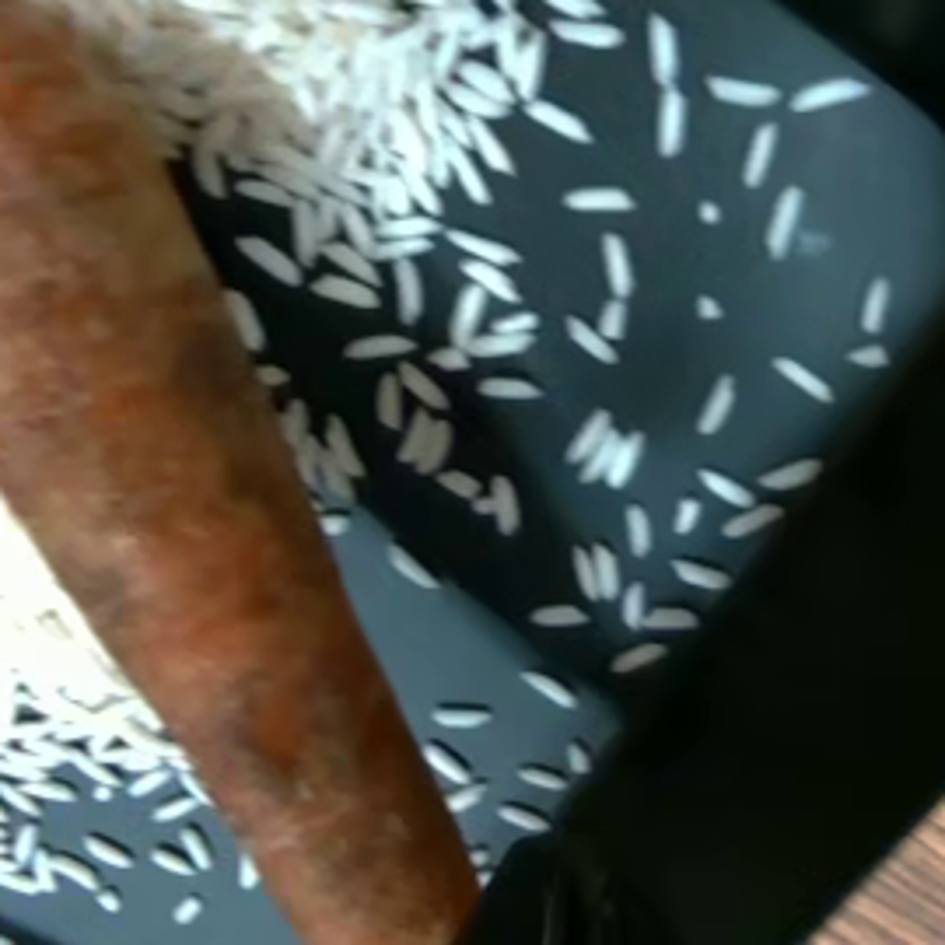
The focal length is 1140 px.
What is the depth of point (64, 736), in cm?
13.9
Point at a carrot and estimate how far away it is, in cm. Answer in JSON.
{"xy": [29, 267], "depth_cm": 9.0}
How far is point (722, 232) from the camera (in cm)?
11.3
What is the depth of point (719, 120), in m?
0.109
